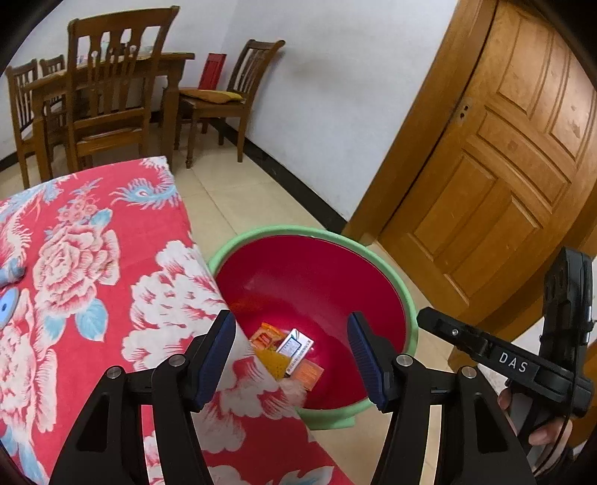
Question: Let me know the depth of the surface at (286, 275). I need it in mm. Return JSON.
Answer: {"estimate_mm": 359}

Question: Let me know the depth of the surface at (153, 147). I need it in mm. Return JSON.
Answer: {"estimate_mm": 1316}

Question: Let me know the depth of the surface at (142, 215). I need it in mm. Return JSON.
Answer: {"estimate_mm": 214}

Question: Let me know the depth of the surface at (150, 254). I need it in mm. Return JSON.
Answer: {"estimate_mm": 185}

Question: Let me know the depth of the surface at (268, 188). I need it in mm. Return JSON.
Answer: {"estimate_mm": 1393}

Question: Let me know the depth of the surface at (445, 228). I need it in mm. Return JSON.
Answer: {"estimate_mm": 988}

